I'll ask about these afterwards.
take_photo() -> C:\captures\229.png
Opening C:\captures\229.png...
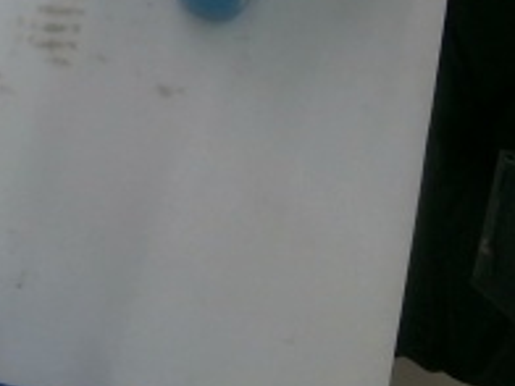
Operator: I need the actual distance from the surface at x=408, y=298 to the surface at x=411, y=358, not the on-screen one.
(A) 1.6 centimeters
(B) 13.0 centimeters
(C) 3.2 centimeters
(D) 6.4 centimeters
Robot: (D) 6.4 centimeters
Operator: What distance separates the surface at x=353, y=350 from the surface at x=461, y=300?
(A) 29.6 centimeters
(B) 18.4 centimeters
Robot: (B) 18.4 centimeters
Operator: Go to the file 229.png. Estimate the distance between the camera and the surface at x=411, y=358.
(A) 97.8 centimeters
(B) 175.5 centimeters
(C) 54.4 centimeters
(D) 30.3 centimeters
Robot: (C) 54.4 centimeters
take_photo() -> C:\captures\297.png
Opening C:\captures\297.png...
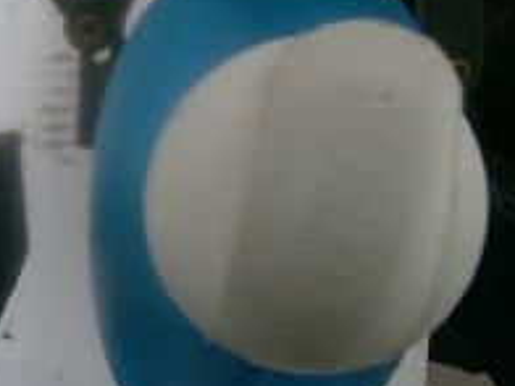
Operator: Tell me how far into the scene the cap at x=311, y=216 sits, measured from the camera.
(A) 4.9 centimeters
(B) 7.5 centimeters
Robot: (A) 4.9 centimeters
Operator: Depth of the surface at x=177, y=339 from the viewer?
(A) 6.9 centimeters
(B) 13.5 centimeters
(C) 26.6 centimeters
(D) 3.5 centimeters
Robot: (A) 6.9 centimeters
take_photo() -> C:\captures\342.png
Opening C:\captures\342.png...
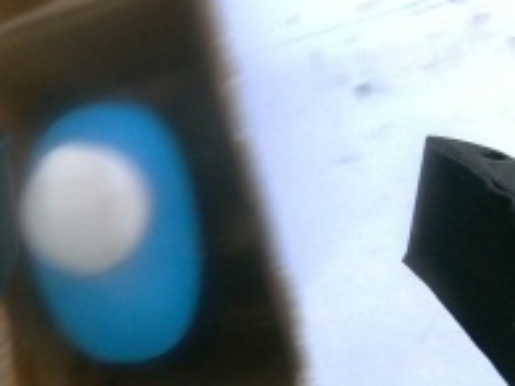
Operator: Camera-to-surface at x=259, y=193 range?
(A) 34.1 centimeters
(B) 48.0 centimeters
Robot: (A) 34.1 centimeters
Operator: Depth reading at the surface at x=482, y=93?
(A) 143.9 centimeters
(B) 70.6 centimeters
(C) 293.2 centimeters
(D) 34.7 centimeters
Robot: (D) 34.7 centimeters
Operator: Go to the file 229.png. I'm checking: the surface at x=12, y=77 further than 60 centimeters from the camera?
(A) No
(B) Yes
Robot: (A) No
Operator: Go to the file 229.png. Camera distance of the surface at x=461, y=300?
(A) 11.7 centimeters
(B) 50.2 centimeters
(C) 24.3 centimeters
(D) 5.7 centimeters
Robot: (B) 50.2 centimeters
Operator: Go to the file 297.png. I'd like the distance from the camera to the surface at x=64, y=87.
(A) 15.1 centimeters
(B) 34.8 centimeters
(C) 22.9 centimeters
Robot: (B) 34.8 centimeters
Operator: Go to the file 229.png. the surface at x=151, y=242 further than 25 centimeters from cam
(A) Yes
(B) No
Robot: (A) Yes
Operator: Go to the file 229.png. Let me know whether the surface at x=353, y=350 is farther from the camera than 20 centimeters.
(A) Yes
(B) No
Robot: (A) Yes
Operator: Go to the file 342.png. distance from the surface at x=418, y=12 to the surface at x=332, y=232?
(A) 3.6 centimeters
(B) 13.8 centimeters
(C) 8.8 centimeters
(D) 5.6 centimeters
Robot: (B) 13.8 centimeters
